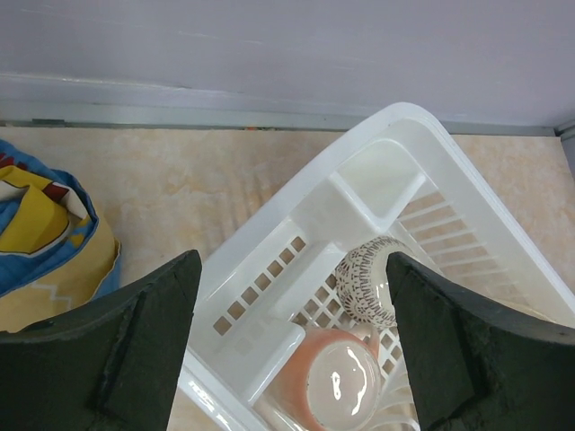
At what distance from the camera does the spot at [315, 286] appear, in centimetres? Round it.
Around 36 centimetres.
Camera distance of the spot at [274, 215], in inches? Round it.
Around 10 inches.
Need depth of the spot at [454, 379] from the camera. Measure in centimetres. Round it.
Around 9 centimetres.
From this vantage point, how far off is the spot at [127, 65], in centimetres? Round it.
Around 34 centimetres.
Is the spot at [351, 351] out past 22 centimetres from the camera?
Yes.
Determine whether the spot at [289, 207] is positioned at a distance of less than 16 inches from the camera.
Yes.
